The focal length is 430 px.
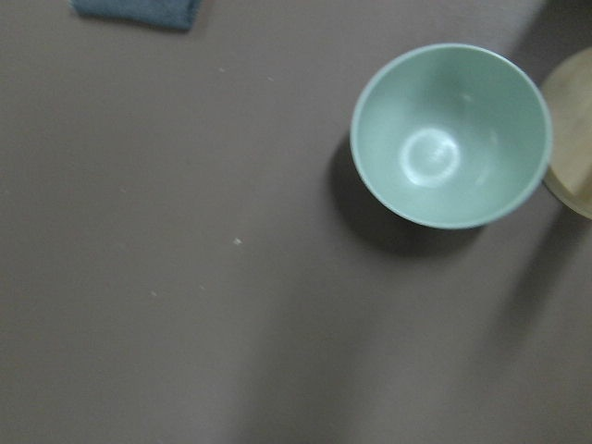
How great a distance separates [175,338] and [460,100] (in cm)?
30.4

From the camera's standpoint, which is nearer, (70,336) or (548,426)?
(548,426)

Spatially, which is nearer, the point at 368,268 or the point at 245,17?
the point at 368,268

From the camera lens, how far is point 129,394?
0.354m

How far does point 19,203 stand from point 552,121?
1.521ft

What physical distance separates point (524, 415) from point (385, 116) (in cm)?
25.2

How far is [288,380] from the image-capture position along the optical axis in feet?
1.125

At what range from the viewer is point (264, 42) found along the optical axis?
0.385m

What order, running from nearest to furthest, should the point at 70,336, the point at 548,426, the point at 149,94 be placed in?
the point at 548,426 < the point at 70,336 < the point at 149,94

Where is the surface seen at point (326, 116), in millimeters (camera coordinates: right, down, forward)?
(25, -90, 370)

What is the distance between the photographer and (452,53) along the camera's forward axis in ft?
1.037

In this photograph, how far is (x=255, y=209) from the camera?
36.5 centimetres

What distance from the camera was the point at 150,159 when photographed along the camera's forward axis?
15.02 inches

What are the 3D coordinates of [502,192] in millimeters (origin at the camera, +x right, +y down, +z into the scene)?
(148, -20, 309)

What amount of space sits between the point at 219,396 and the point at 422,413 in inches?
6.31

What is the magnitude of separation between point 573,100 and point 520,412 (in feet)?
0.812

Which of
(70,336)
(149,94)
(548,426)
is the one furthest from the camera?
(149,94)

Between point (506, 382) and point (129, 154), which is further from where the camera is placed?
point (129, 154)

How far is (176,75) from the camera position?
390 millimetres

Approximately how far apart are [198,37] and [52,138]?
6.45 inches

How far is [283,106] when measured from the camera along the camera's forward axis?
1.230 ft

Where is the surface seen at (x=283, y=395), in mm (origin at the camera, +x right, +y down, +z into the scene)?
(-11, 140, 342)

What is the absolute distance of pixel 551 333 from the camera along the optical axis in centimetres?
32.7
